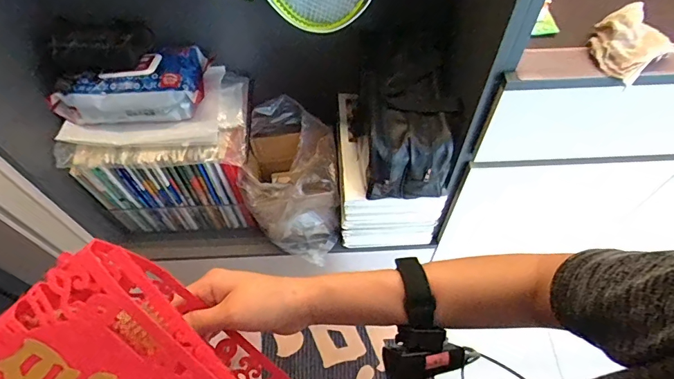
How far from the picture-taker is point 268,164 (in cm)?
102.1

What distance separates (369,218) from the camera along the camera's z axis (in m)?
0.935

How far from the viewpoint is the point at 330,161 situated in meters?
0.937

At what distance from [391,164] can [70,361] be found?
1.853 feet

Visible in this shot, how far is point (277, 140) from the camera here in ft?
3.273

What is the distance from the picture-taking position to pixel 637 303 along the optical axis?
0.285 meters

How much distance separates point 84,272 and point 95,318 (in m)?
0.029

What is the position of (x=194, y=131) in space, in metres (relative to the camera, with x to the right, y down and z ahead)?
(-0.280, -0.115, 0.849)

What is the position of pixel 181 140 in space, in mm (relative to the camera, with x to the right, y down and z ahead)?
(-307, -96, 856)

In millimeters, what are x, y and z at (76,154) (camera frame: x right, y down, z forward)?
(-510, -68, 847)

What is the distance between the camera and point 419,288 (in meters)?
0.387

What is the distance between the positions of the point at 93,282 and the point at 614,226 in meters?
1.028

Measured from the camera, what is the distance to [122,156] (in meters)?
0.856

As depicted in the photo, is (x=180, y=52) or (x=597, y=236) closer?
(x=180, y=52)

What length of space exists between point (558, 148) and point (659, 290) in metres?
0.517

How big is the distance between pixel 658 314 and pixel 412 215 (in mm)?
659

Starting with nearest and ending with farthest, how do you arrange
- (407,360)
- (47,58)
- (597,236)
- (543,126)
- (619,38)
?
1. (407,360)
2. (619,38)
3. (543,126)
4. (47,58)
5. (597,236)

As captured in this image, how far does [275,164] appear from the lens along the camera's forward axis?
102.1 centimetres

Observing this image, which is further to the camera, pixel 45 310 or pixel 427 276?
pixel 427 276

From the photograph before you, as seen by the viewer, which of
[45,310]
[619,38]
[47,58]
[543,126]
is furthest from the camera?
[47,58]

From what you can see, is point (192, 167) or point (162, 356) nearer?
point (162, 356)

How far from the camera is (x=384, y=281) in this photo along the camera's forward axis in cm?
38.4

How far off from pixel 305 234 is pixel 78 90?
545 millimetres
